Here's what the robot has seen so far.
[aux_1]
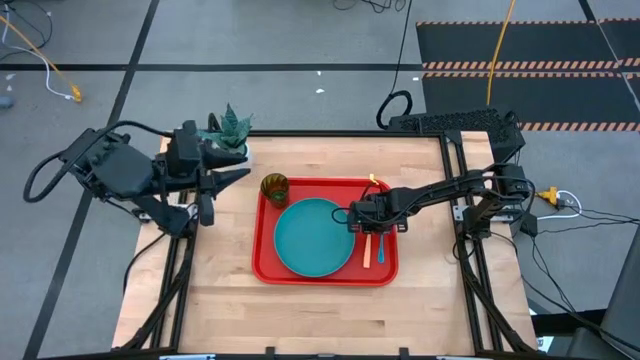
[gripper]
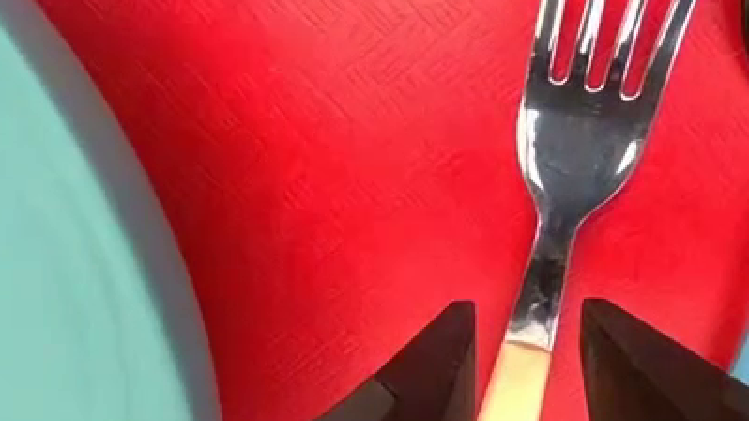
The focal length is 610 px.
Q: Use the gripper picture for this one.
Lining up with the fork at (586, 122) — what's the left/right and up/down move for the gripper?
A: right 0.4 inches, then up 1.4 inches
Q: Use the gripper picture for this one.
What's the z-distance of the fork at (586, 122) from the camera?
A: 4.0 inches
